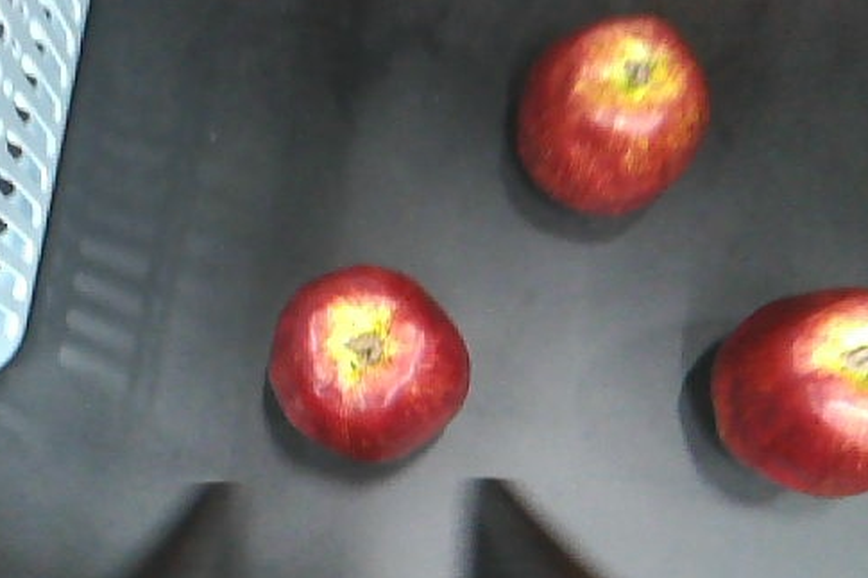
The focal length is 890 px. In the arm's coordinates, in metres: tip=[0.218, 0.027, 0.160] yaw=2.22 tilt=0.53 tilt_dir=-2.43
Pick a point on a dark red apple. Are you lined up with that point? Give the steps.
Dark red apple: at (371, 369)
Where the gripper would land: (362, 497)
Gap right in the picture ≈ 0.003 m
Gap up in the picture ≈ 0.045 m
Picture right, in the arm's axes = (cos(yaw), sin(yaw)) = (cos(2.22), sin(2.22)) = (-0.605, 0.797)
Picture up, in the arm's axes = (-sin(yaw), cos(yaw)) = (-0.797, -0.605)
Move = gap right * picture right + gap up * picture up = 0.003 * (-0.605, 0.797) + 0.045 * (-0.797, -0.605) = (-0.038, -0.025) m
New position = tip + move = (0.218, 0.027) + (-0.038, -0.025) = (0.180, 0.002) m
Length of the move = sqrt((-0.038)^2 + (-0.025)^2) = 0.045 m
Lined up (within 0.02 m)? 0.045 >= 0.02, so no
